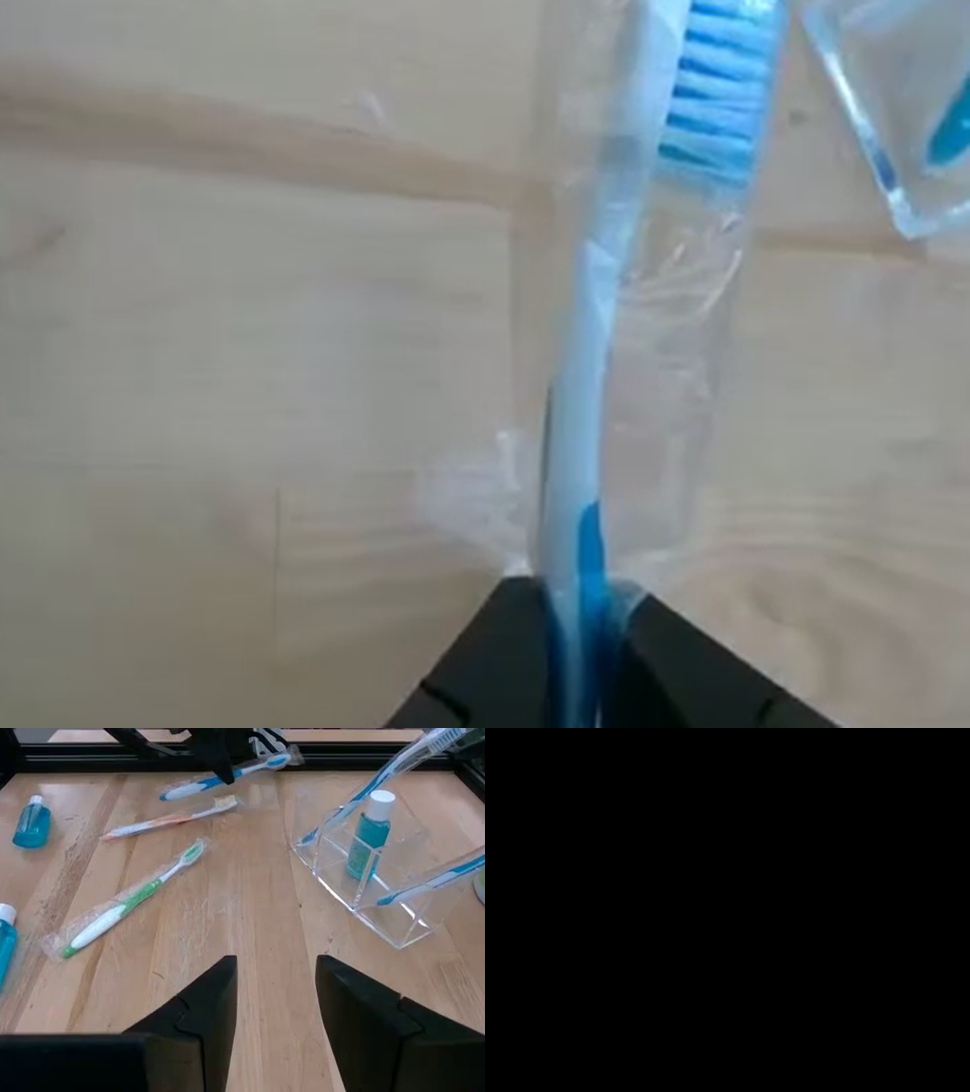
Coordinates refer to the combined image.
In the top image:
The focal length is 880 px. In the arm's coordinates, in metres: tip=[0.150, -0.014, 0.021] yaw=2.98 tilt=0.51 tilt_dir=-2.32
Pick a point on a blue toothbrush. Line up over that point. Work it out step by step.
Blue toothbrush: at (580, 375)
Where the gripper would land: (477, 587)
Gap right in the image ≈ 0.018 m
Gap up in the image ≈ 0.036 m
Image right, in the arm's axes = (cos(yaw), sin(yaw)) = (cos(2.98), sin(2.98)) = (-0.987, 0.161)
Image up, in the arm's axes = (-sin(yaw), cos(yaw)) = (-0.161, -0.987)
Move = gap right × image right + gap up × image up = 0.018 × (-0.987, 0.161) + 0.036 × (-0.161, -0.987) = (-0.024, -0.033) m
Goal = tip + move = (0.150, -0.014) + (-0.024, -0.033) = (0.126, -0.047) m
Length of the move = √((-0.024)² + (-0.033)²) = 0.041 m
Lined up before moving (within 0.02 m)? 0.041 ≥ 0.02, so no
